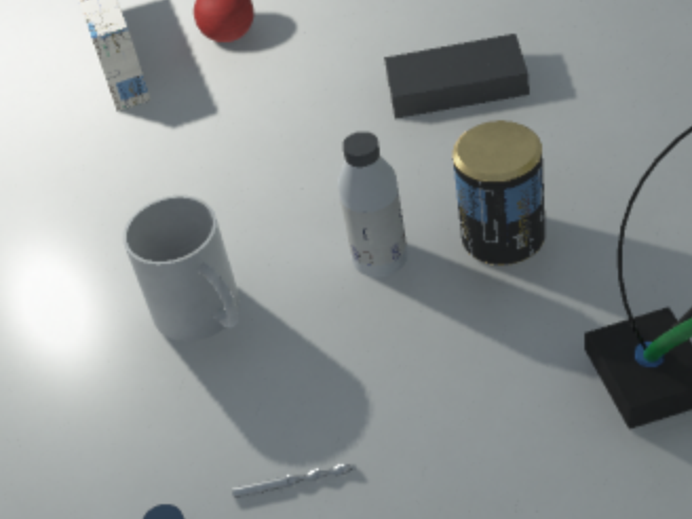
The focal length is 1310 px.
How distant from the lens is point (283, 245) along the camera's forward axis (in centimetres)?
122.4

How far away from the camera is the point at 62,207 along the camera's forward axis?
1.30 meters

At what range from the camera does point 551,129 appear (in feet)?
4.20

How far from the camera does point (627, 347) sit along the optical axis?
1055mm

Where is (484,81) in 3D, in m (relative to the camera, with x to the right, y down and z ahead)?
(0.134, -0.174, 1.301)

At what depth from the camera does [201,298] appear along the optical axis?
1.12 m

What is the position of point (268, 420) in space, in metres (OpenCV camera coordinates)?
(-0.064, 0.134, 1.086)

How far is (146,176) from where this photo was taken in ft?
4.33

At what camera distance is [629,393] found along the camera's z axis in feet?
3.36

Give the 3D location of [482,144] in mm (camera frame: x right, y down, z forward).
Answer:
(113, -96, 1117)

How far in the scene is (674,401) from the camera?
1.02m

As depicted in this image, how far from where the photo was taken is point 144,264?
1.09 meters
